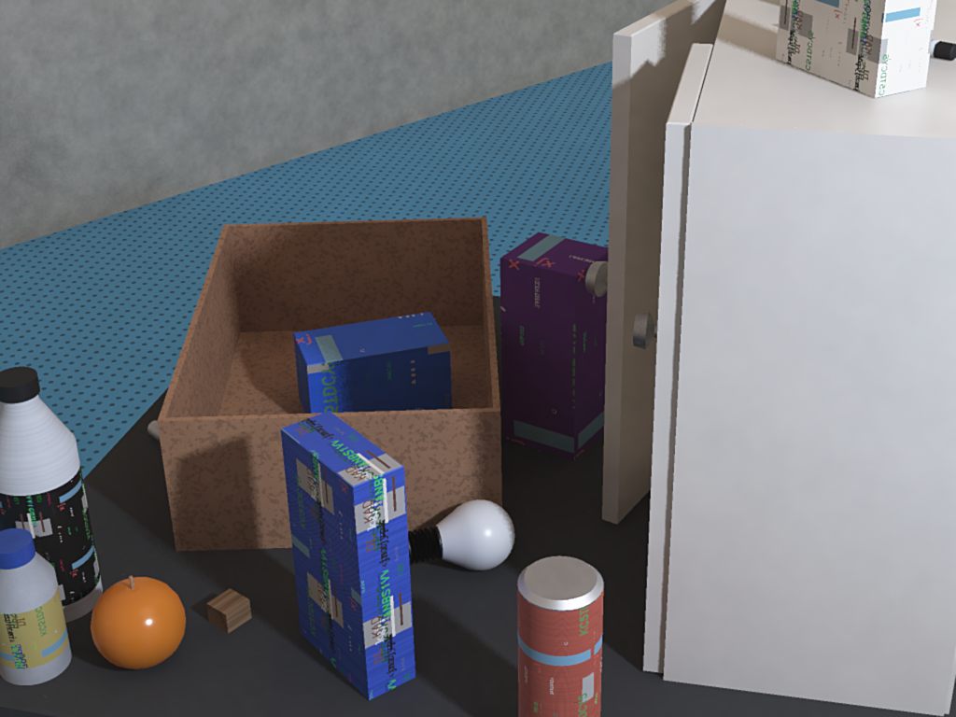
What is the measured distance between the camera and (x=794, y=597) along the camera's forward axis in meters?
0.95

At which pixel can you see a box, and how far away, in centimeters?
(350, 552), 94.2 centimeters

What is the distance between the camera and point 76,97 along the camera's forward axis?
3.79 meters

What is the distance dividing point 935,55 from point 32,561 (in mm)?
684

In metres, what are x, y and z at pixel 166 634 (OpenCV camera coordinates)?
(-0.216, 0.191, 1.004)

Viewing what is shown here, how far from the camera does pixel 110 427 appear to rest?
2978 millimetres

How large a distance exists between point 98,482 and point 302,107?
3.18 meters

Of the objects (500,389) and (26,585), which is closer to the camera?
(26,585)

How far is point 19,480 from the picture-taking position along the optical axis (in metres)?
1.01

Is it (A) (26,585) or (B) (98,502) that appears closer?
(A) (26,585)

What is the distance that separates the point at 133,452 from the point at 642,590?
480 millimetres

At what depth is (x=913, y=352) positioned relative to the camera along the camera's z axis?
84.9 centimetres

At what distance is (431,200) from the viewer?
4.03m

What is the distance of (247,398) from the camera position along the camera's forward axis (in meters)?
1.36

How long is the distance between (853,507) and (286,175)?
3.46 metres

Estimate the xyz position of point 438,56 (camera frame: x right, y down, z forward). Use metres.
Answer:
(-0.126, -0.958, 4.591)

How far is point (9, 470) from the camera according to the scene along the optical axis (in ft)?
3.31

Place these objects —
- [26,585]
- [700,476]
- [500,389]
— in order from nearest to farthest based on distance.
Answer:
1. [700,476]
2. [26,585]
3. [500,389]
